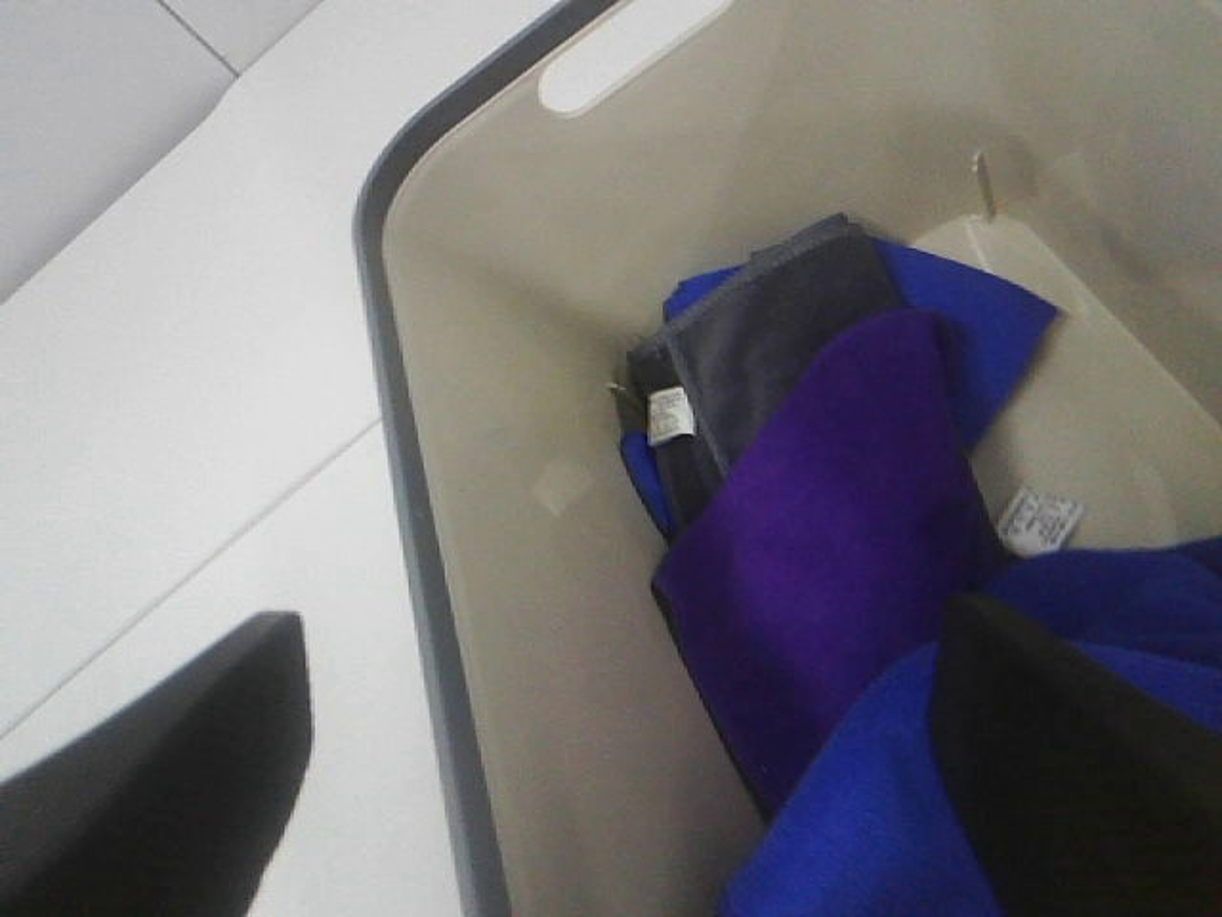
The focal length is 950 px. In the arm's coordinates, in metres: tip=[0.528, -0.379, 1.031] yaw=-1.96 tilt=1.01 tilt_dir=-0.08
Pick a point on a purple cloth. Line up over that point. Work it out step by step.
Purple cloth: pixel (841, 518)
Where the gripper would land: (954, 916)
Offset right in the image: about -0.004 m
Offset up in the image: about 0.123 m
Image right, in the arm's axes = (cos(yaw), sin(yaw)) = (cos(-1.96), sin(-1.96)) = (-0.379, -0.925)
Image up, in the arm's axes = (-sin(yaw), cos(yaw)) = (0.925, -0.379)
Move = offset right * image right + offset up * image up = -0.004 * (-0.379, -0.925) + 0.123 * (0.925, -0.379) = (0.115, -0.043) m
Goal = tip + move = (0.528, -0.379) + (0.115, -0.043) = (0.643, -0.422) m
Length of the move = sqrt(0.115^2 + (-0.043)^2) = 0.123 m
Lined up already (within 0.02 m)? 0.123 >= 0.02, so no
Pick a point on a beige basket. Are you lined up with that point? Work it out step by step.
Beige basket: pixel (419, 554)
Where the gripper would land: (954, 916)
Offset right in the image: about -0.096 m
Offset up in the image: about 0.072 m
Image right, in the arm's axes = (cos(yaw), sin(yaw)) = (cos(-1.96), sin(-1.96)) = (-0.379, -0.925)
Image up, in the arm's axes = (-sin(yaw), cos(yaw)) = (0.925, -0.379)
Move = offset right * image right + offset up * image up = -0.096 * (-0.379, -0.925) + 0.072 * (0.925, -0.379) = (0.103, 0.062) m
Goal = tip + move = (0.528, -0.379) + (0.103, 0.062) = (0.631, -0.317) m
Length of the move = sqrt(0.103^2 + 0.062^2) = 0.120 m
Lined up (within 0.02 m)? 0.120 >= 0.02, so no
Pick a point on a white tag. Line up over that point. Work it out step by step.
White tag: pixel (671, 415)
Where the gripper would land: (954, 916)
Offset right in the image: about -0.072 m
Offset up in the image: about 0.195 m
Image right, in the arm's axes = (cos(yaw), sin(yaw)) = (cos(-1.96), sin(-1.96)) = (-0.379, -0.925)
Image up, in the arm's axes = (-sin(yaw), cos(yaw)) = (0.925, -0.379)
Move = offset right * image right + offset up * image up = -0.072 * (-0.379, -0.925) + 0.195 * (0.925, -0.379) = (0.208, -0.007) m
Goal = tip + move = (0.528, -0.379) + (0.208, -0.007) = (0.736, -0.386) m
Length of the move = sqrt(0.208^2 + (-0.007)^2) = 0.208 m
Lined up already (within 0.02 m)? 0.208 >= 0.02, so no
